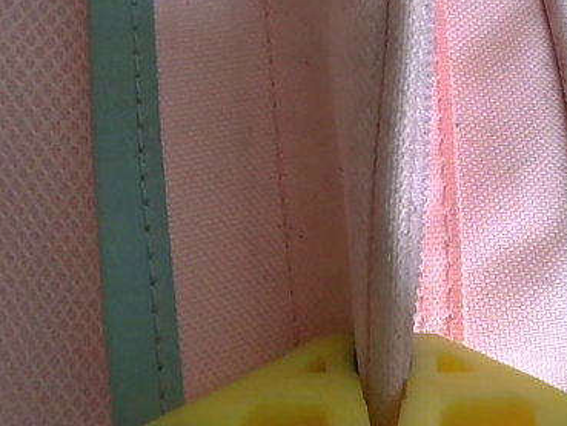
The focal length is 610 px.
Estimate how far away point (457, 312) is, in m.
0.122
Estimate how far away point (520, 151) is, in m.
0.133
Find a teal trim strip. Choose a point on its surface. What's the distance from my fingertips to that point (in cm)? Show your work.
Where the fingertips would meet: pixel (375, 368), depth ~ 9.4 cm
Teal trim strip: pixel (134, 246), depth ~ 10.5 cm
Ahead = object depth - fingertip depth = 10.5 - 9.4 = 1.1 cm
Right of the fingertips ~ -4.1 cm
Down from the fingertips ~ -1.7 cm
Total distance = sqrt(ahead**2 + right**2 + down**2) = sqrt(1.1**2 + (-4.1)**2 + (-1.7)**2) = 4.6 cm
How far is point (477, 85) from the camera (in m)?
0.133
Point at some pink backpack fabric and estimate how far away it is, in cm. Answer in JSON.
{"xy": [384, 19], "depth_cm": 9.8}
